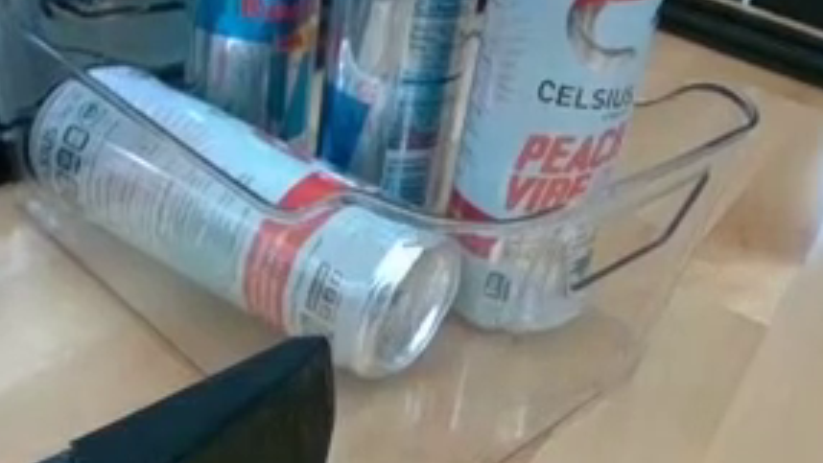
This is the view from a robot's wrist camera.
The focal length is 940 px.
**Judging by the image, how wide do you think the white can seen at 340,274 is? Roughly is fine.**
53 millimetres

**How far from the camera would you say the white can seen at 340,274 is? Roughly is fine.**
289 millimetres

